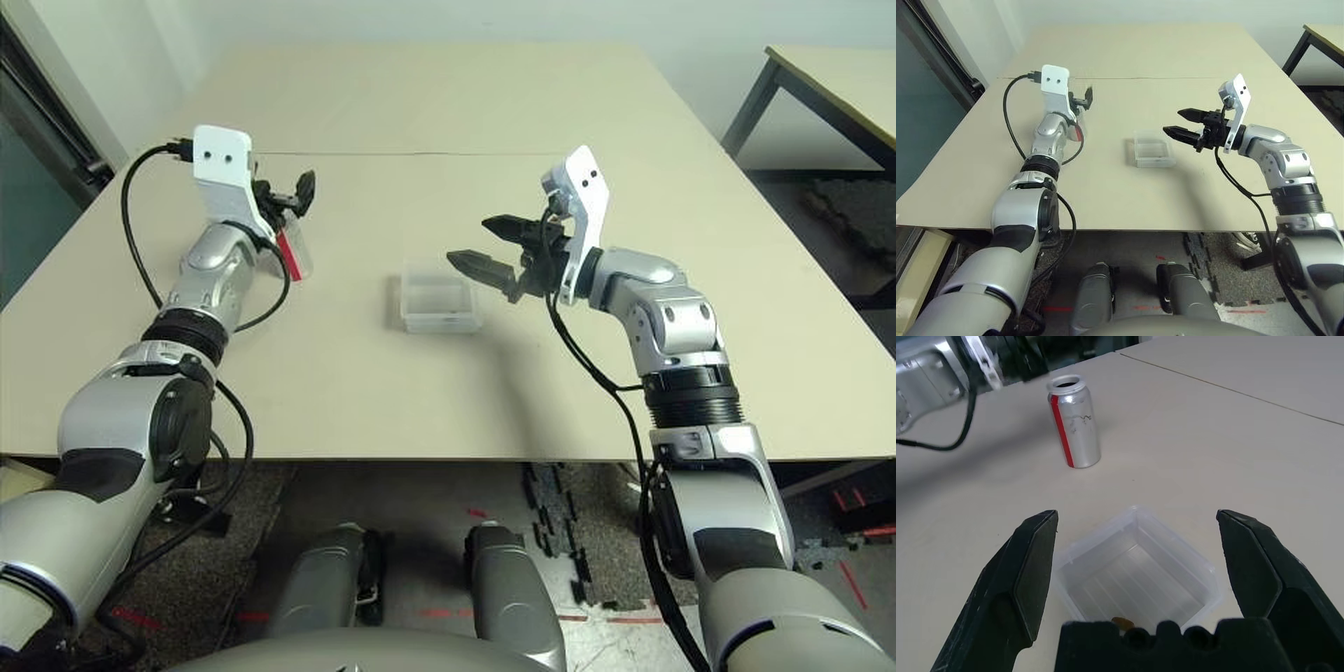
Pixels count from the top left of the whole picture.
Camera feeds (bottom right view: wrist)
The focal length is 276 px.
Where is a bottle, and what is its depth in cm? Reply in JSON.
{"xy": [1075, 421], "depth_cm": 35.1}
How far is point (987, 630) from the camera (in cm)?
6.9
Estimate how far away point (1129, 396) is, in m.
0.617
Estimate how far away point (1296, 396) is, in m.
0.495
